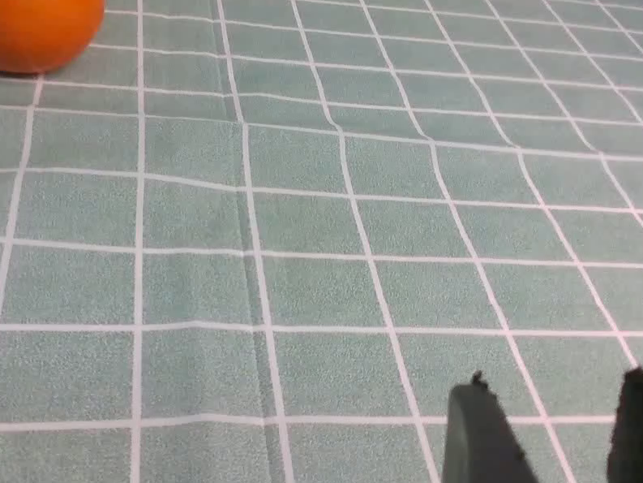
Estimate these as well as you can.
- Depth estimate for the surface at column 467, row 148, please.
- 354 millimeters.
- Find the depth of the surface at column 154, row 479.
- 203 millimeters.
- How far is the surface at column 116, row 78 from me, looking through this camera?
- 357 millimeters.
- which one is more distant the surface at column 286, row 193 or the surface at column 272, row 0
- The surface at column 272, row 0.
- is the camera less than 130 millimeters away from the surface at column 550, row 252
- No.
- How far does the surface at column 493, row 135 lie from the point of view of this shot?
- 372 millimeters.
- What's the 3D distance the surface at column 493, row 135 to the surface at column 286, row 193?
- 122 millimeters.
